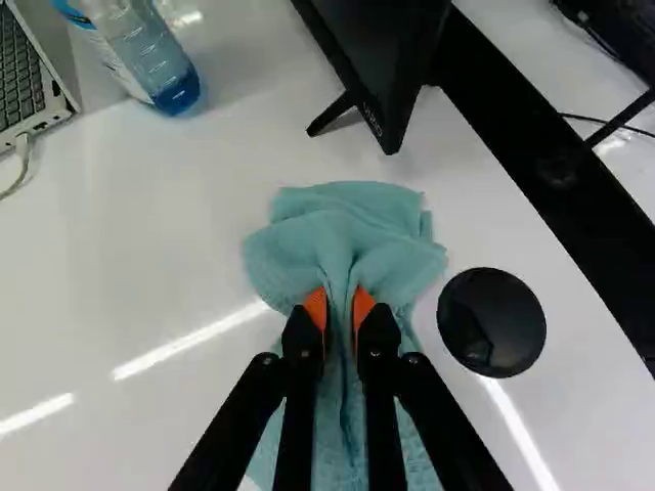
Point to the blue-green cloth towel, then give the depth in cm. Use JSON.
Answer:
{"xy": [342, 220], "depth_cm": 18.7}

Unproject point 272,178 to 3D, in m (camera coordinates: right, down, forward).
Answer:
(-0.064, -0.076, 0.243)

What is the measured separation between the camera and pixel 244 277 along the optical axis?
0.218 metres

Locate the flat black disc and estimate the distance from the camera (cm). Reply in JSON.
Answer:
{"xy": [490, 322], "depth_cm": 20.1}

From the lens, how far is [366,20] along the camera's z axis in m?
0.148

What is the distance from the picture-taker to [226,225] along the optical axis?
0.759 ft

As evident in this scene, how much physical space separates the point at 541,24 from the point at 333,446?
48.1 centimetres

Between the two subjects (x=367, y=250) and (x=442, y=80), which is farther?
(x=442, y=80)

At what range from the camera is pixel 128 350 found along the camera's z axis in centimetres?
20.4

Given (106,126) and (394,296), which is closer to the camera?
(394,296)

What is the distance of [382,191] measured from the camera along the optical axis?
0.211 meters

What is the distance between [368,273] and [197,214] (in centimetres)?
17.6

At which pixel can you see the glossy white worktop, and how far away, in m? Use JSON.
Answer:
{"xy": [153, 247], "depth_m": 0.228}

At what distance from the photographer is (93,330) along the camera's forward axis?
0.685 ft

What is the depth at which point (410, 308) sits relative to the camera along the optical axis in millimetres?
196

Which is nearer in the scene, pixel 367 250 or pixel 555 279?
pixel 367 250

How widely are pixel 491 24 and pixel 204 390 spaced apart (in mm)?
484

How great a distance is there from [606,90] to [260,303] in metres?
0.421

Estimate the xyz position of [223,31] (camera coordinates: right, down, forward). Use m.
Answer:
(-0.142, -0.279, 0.297)

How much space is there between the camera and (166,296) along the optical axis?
21.6 cm
